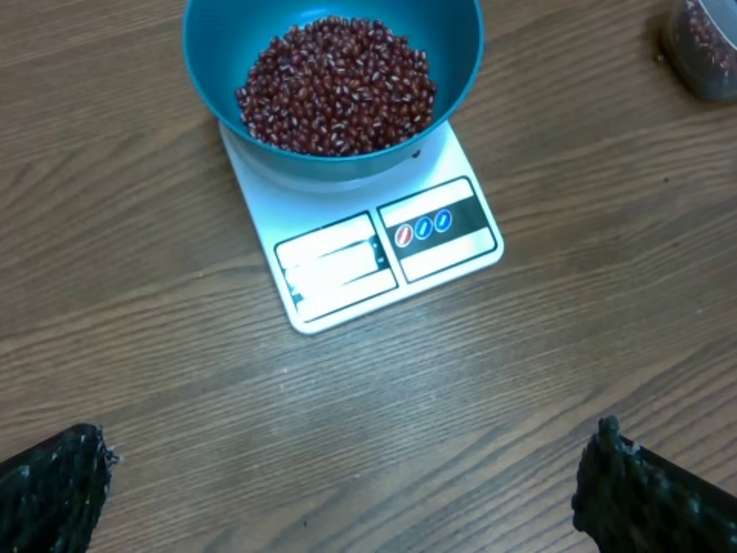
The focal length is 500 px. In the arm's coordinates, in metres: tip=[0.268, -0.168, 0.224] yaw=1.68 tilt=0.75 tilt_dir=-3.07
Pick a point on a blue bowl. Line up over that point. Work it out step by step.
Blue bowl: at (232, 28)
Where the gripper would land: (337, 435)
Offset right in the image ≈ -0.071 m
Offset up in the image ≈ 0.244 m
Image right, in the arm's axes = (cos(yaw), sin(yaw)) = (cos(1.68), sin(1.68)) = (-0.109, 0.994)
Image up, in the arm's axes = (-sin(yaw), cos(yaw)) = (-0.994, -0.109)
Move = offset right × image right + offset up × image up = -0.071 × (-0.109, 0.994) + 0.244 × (-0.994, -0.109) = (-0.235, -0.097) m
Goal = tip + move = (0.268, -0.168) + (-0.235, -0.097) = (0.033, -0.265) m
Length of the move = √((-0.235)² + (-0.097)²) = 0.254 m
Lined up to begin with (within 0.02 m)? 0.254 ≥ 0.02, so no
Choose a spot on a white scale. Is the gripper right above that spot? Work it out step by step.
White scale: at (369, 238)
Where the gripper would land: (337, 435)
Offset right in the image ≈ 0.019 m
Offset up in the image ≈ 0.125 m
Image right, in the arm's axes = (cos(yaw), sin(yaw)) = (cos(1.68), sin(1.68)) = (-0.109, 0.994)
Image up, in the arm's axes = (-sin(yaw), cos(yaw)) = (-0.994, -0.109)
Move = offset right × image right + offset up × image up = 0.019 × (-0.109, 0.994) + 0.125 × (-0.994, -0.109) = (-0.126, 0.005) m
Goal = tip + move = (0.268, -0.168) + (-0.126, 0.005) = (0.142, -0.163) m
Length of the move = √((-0.126)² + 0.005²) = 0.126 m
Lined up (within 0.02 m)? 0.126 ≥ 0.02, so no
